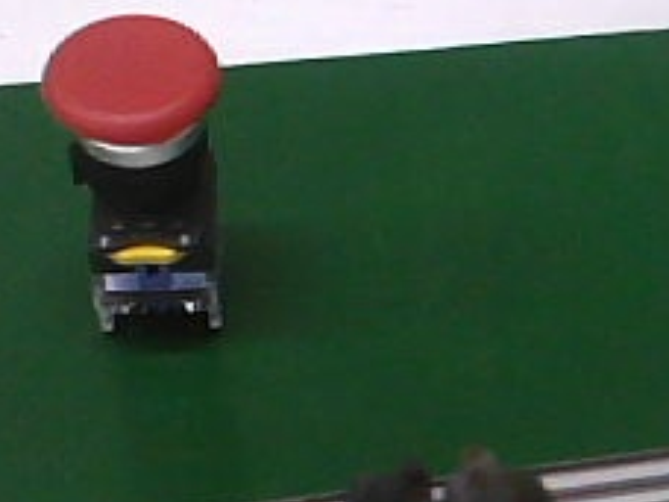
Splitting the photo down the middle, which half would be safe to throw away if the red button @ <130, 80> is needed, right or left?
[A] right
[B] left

[A] right

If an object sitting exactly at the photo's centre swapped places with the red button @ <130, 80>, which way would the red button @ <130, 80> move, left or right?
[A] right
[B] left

[A] right

